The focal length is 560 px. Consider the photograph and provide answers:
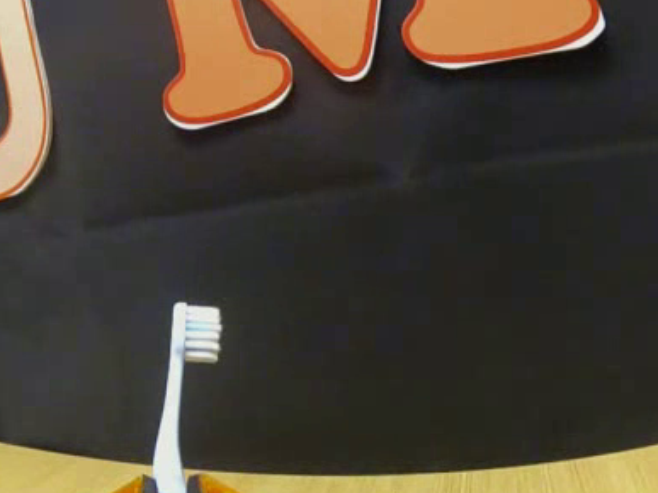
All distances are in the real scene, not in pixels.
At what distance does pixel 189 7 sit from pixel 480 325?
392mm

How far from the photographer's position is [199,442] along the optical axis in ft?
1.87

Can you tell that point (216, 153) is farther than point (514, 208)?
Yes

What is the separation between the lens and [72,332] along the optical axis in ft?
1.88

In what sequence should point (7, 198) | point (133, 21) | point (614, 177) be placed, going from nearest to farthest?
point (614, 177)
point (133, 21)
point (7, 198)

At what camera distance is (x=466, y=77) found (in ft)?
1.26

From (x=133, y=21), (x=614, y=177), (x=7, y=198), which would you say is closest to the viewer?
(x=614, y=177)

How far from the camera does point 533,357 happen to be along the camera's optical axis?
435 millimetres

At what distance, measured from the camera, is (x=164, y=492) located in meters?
0.13

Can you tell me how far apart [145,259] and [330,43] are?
0.969 ft

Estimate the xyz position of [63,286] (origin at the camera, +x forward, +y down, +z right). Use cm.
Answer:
(56.1, 5.3, -29.6)

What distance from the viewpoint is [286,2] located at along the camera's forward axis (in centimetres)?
40.1

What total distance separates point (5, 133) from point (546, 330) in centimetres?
61.0

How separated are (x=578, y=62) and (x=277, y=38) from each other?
0.789ft

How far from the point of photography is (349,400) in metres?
0.50

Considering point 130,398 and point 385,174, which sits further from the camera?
point 130,398

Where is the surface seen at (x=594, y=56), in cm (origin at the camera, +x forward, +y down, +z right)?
(35.0, -15.1, 20.9)

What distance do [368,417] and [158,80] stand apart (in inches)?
15.97

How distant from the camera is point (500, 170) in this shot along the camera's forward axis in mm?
400

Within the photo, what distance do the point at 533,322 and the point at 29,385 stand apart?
1.994 feet

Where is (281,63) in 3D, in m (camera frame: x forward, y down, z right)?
(0.420, -0.167, -0.031)

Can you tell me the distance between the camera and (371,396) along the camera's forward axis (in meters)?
0.49

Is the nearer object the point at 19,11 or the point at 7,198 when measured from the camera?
the point at 19,11
